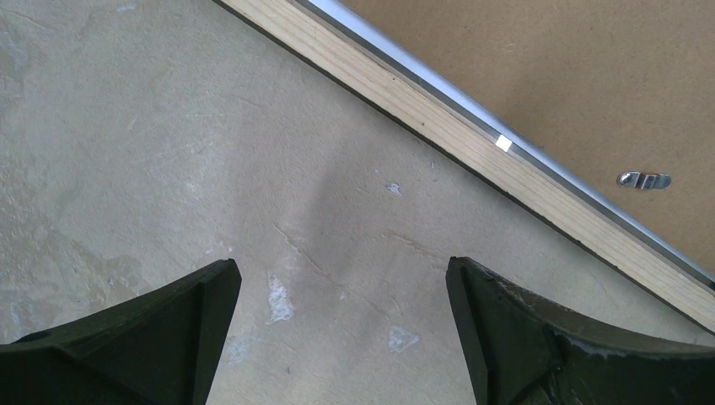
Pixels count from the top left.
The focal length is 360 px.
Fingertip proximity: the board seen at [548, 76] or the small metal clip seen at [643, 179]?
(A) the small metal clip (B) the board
B
